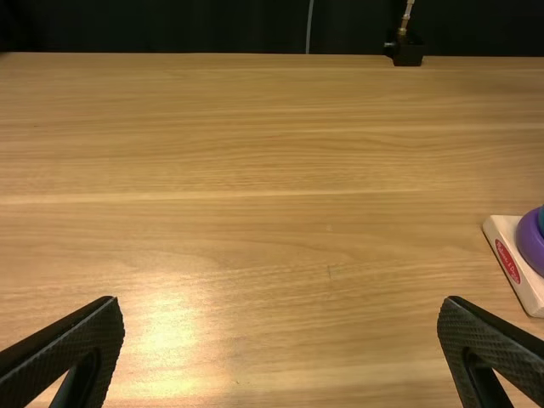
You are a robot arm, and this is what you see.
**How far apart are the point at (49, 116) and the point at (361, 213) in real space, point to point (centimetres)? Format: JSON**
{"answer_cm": 37.8}

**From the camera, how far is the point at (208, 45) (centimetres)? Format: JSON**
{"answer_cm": 56.2}

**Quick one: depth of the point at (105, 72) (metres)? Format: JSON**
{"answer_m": 0.489}

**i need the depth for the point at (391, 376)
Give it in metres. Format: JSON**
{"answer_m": 0.196}

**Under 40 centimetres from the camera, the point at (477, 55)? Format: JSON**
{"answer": false}

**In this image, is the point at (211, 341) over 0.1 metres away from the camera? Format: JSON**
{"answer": true}

